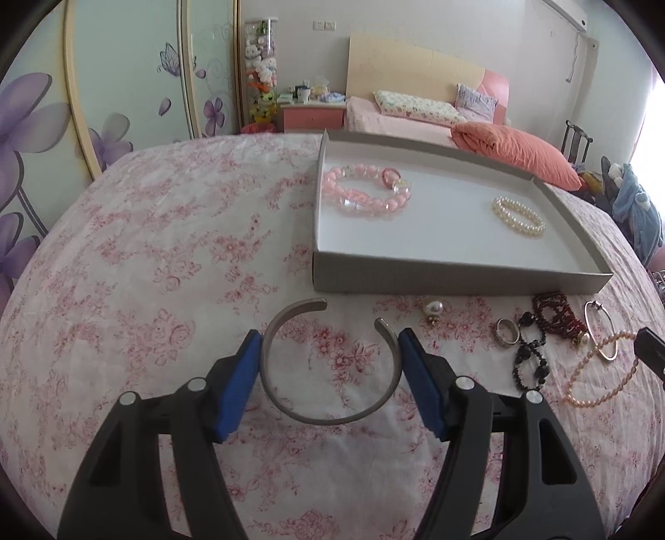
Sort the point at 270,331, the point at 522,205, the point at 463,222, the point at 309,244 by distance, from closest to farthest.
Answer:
1. the point at 270,331
2. the point at 309,244
3. the point at 463,222
4. the point at 522,205

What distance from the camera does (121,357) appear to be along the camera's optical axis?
0.372 ft

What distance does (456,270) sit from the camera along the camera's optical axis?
139mm

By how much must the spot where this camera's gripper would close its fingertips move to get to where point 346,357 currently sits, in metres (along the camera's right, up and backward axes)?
(0.008, -0.012, -0.002)

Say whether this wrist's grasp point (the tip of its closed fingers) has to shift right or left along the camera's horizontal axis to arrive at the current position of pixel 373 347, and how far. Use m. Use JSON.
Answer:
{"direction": "right", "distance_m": 0.023}

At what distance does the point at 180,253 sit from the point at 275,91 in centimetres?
203.7

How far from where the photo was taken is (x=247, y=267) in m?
0.168

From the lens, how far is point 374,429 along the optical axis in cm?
10.7

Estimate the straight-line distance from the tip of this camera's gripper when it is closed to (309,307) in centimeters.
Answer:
2.0

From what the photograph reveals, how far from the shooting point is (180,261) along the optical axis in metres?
0.168

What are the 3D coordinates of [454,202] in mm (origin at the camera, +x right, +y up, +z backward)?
(129, 72, -240)

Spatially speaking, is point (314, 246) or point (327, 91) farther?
point (327, 91)

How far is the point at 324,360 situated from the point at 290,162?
0.229 metres

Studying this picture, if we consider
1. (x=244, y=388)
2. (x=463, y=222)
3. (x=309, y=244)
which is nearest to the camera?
(x=244, y=388)

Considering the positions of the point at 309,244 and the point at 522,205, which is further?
the point at 522,205

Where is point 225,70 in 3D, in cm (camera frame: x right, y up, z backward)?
(-76.1, 143.8, -129.0)

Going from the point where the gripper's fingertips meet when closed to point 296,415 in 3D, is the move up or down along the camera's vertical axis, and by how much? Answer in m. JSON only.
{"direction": "down", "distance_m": 0.033}

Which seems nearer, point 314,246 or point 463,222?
point 314,246

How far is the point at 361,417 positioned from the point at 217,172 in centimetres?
27.7

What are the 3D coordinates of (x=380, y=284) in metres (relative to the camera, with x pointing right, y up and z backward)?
(0.029, -0.008, -0.151)

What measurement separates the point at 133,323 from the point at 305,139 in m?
0.313

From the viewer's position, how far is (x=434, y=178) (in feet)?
0.885

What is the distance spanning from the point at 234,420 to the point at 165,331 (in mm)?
92

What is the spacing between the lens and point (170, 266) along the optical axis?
164 mm

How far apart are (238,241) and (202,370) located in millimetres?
101

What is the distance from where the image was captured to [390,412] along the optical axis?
11.3cm

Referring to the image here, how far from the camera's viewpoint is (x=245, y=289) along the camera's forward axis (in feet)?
0.514
